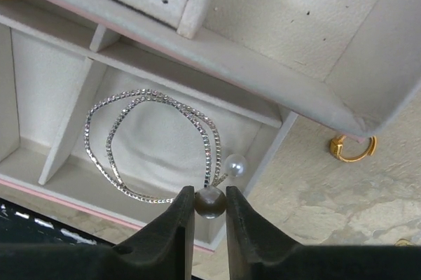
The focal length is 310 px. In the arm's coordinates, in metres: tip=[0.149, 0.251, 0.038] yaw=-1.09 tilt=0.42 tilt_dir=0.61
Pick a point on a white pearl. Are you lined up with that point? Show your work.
White pearl: pixel (234, 165)
Going straight down, the gripper lands at: (210, 192)
Error right in the image ≈ 0.011 m
Error up in the image ≈ 0.008 m
Image right, in the arm's axes = (cos(yaw), sin(yaw)) = (cos(-1.09), sin(-1.09)) = (0.462, -0.887)
Image up, in the arm's axes = (-sin(yaw), cos(yaw)) = (0.887, 0.462)
Move = error right · image right + error up · image up = 0.011 · (0.462, -0.887) + 0.008 · (0.887, 0.462) = (0.012, -0.006) m
Goal = tip + move = (0.149, 0.251) + (0.012, -0.006) = (0.161, 0.245) m
Length of the move = √(0.012² + (-0.006)²) = 0.013 m
Lined up (within 0.02 m)? 0.013 < 0.02, so yes
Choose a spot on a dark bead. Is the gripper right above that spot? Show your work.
Dark bead: pixel (209, 201)
Going straight down, the gripper lands at: (210, 192)
Error right in the image ≈ 0.001 m
Error up in the image ≈ 0.006 m, after correcting for the viewing angle (in raw pixels, the point is below the landing spot)
Image right, in the arm's axes = (cos(yaw), sin(yaw)) = (cos(-1.09), sin(-1.09)) = (0.462, -0.887)
Image up, in the arm's axes = (-sin(yaw), cos(yaw)) = (0.887, 0.462)
Move = error right · image right + error up · image up = 0.001 · (0.462, -0.887) + 0.006 · (0.887, 0.462) = (0.006, 0.002) m
Goal = tip + move = (0.149, 0.251) + (0.006, 0.002) = (0.155, 0.253) m
Length of the move = √(0.006² + 0.002²) = 0.006 m
Lined up (within 0.02 m)? 0.006 < 0.02, so yes
